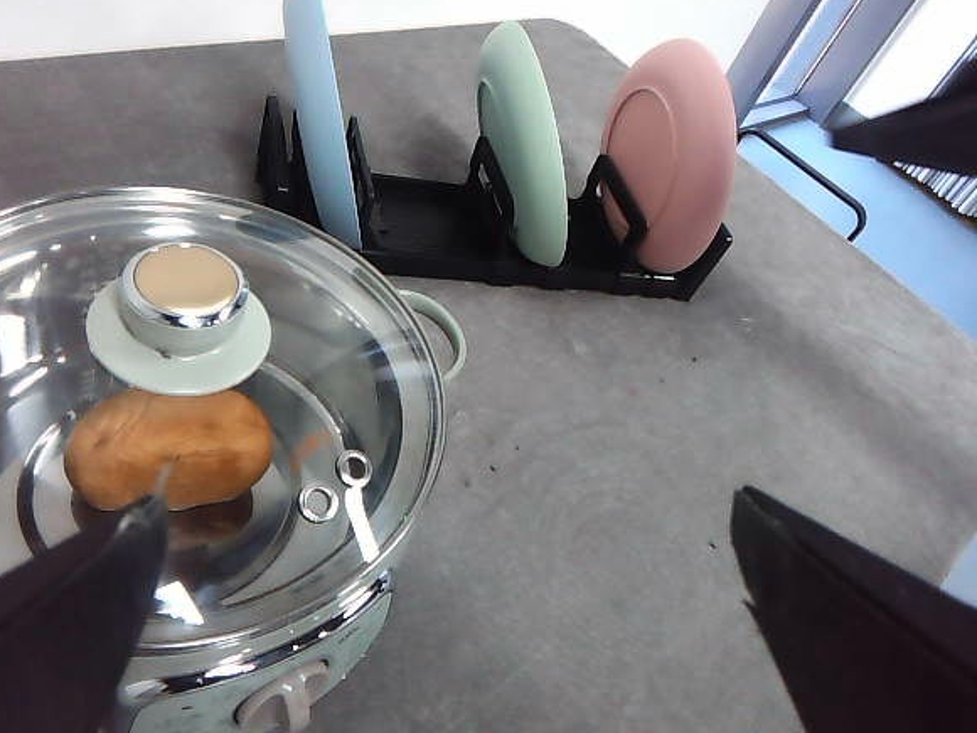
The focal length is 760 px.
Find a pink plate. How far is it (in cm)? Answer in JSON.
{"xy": [669, 152], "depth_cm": 62.6}
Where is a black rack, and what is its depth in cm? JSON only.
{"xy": [455, 235], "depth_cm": 68.8}
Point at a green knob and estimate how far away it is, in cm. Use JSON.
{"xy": [181, 300], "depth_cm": 29.3}
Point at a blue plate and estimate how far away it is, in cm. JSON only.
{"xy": [317, 101], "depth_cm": 49.0}
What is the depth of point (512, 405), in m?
0.577
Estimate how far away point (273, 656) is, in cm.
28.8
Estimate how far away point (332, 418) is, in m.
0.448
